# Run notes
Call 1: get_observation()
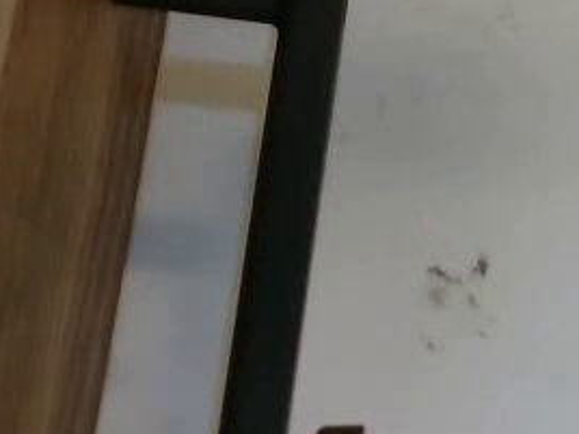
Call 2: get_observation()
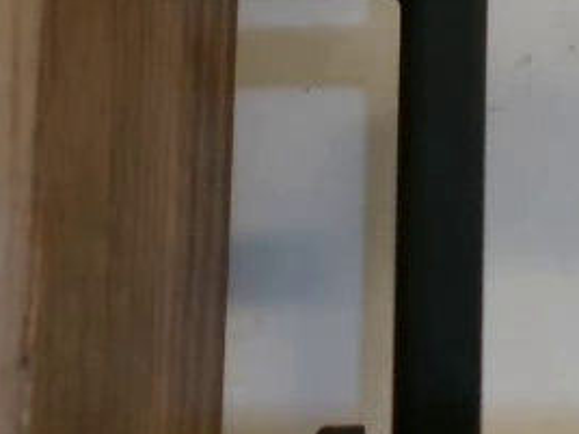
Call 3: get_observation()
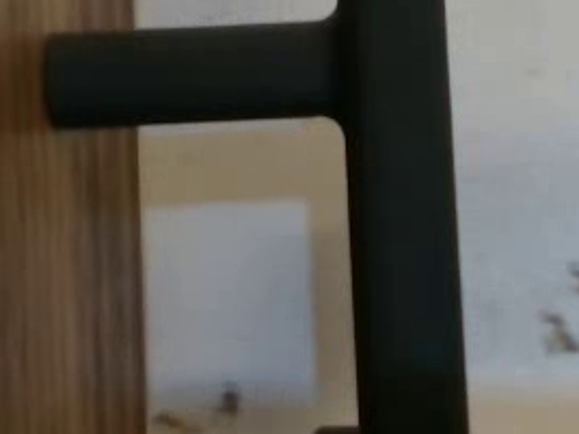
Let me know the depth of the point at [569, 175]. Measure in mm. 242 millimeters
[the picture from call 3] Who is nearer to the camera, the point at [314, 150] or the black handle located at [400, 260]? the black handle located at [400, 260]
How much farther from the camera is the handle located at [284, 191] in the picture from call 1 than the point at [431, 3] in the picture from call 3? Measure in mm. 129 millimeters
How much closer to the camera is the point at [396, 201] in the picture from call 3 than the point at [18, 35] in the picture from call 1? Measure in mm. 104 millimeters
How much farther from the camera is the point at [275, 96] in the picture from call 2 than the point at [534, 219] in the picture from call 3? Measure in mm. 52 millimeters
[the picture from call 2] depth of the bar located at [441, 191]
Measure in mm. 212 millimeters
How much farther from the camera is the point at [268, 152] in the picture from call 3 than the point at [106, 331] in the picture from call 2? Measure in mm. 46 millimeters
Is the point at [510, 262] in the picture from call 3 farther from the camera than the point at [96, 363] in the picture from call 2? yep
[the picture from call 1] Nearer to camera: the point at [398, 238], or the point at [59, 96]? the point at [59, 96]
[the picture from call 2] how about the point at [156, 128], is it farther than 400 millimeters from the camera nope
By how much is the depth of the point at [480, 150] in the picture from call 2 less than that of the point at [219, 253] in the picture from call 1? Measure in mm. 155 millimeters
